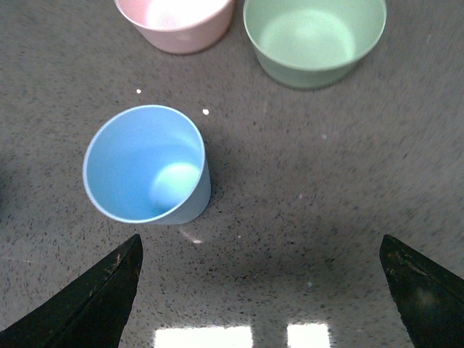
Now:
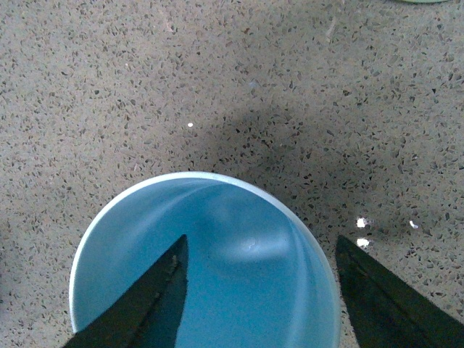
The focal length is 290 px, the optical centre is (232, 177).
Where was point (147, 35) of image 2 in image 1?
[156, 78]
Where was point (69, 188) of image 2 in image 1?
[80, 152]
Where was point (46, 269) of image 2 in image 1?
[43, 201]
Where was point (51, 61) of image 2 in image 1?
[96, 82]
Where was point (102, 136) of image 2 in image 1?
hidden
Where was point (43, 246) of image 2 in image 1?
[48, 186]
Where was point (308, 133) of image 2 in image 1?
[232, 141]
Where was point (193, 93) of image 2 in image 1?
hidden
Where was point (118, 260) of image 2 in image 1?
[111, 154]
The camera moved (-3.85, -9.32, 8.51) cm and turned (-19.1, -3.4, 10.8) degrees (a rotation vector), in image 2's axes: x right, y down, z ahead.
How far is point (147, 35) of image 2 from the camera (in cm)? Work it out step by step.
Same point in image 1: (156, 78)
Lens distortion: small
Without the rotation = (156, 78) rotated by (19.1, 3.4, -10.8) degrees = (132, -26)
Disparity in y = -26 - 35 = -61 px
Pixels from centre = -26 - 177 = -203 px
Depth = (focal length × move down - pixels from centre × move ahead) / disparity = (290 × (-9.32) - (-203) × 8.51) / (-61) = (-2702.8 - (-1727.53)) / (-61) = -975.27 / (-61) = 16.0 cm
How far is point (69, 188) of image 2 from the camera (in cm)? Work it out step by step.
Same point in image 1: (80, 152)
Lens distortion: small
Without the rotation = (80, 152) rotated by (19.1, 3.4, -10.8) degrees = (80, 81)
Disparity in y = 81 - 188 = -107 px
Pixels from centre = 81 - 177 = -96 px
Depth = (focal length × move down - pixels from centre × move ahead) / disparity = (290 × (-9.32) - (-96) × 8.51) / (-107) = (-2702.8 - (-816.96)) / (-107) = -1885.84 / (-107) = 17.6 cm
